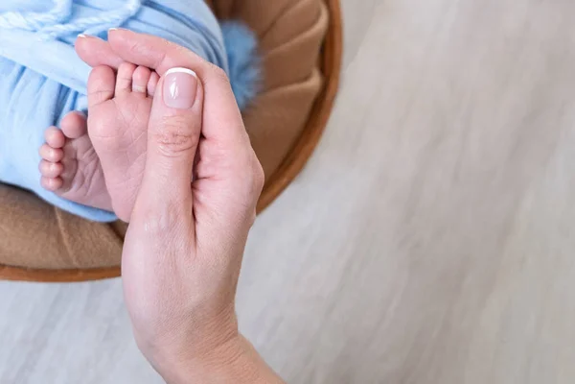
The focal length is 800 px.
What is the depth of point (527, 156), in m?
0.47
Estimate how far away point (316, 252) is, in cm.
43.8
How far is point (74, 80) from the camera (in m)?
0.32
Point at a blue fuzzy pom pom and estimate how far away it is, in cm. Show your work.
Position in the image: (242, 61)
Edges: (236, 21), (248, 105)
Span in the image = √((248 - 236)² + (105 - 21)²) = 85 px
Physical span ≈ 4.0 cm
Distance from the camera = focal length × physical span / span in the image = 800 × 4.0 / 85 = 37.6 cm
